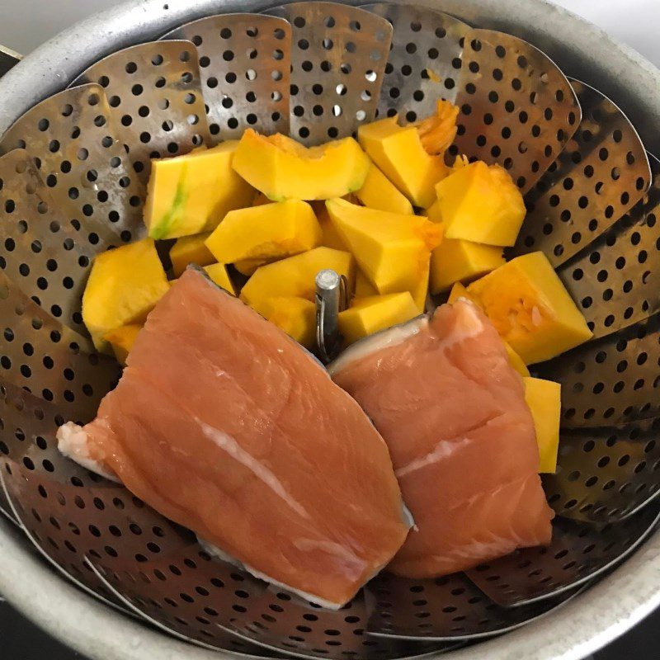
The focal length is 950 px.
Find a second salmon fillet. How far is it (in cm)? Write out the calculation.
Pixel: (248, 445)
Endpoints: (134, 346), (384, 564)
Apparent size = √((384 - 134)² + (564 - 346)²) = 332 px
Physical size ≈ 11.0 cm
Depth = focal length × physical size / apparent size = 950 × 11.0 / 332 = 31.5 cm
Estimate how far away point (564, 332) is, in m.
0.350
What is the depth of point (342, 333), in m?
0.361
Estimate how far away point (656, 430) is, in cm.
32.1
